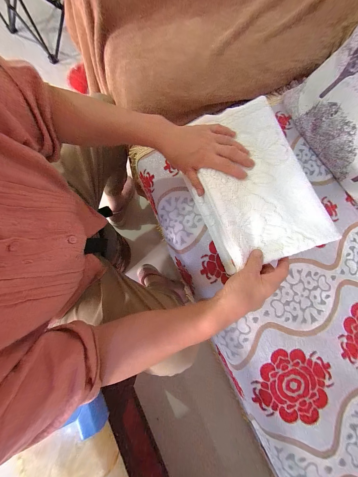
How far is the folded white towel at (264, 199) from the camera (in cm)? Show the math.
Endpoints: (220, 113), (285, 257)
Physical size ~ 34.1 cm
Size in the image = sqrt((285 - 220)**2 + (257 - 113)**2) = 158 px
Focal length ~ 160 px
Distance = focal length * physical size / size in the image = 160 * 34.1 / 158 = 34.5 cm
